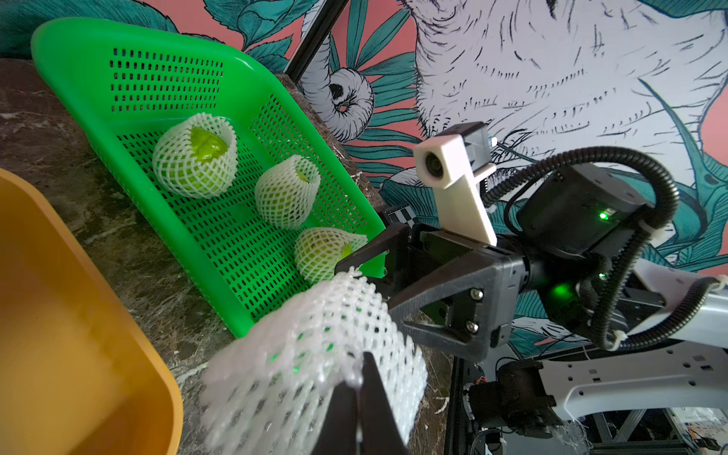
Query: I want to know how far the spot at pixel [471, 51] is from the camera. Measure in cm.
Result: 51.3
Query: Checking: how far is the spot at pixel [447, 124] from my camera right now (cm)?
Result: 58.0
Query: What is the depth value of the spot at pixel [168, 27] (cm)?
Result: 38.6
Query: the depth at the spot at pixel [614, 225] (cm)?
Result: 17.5
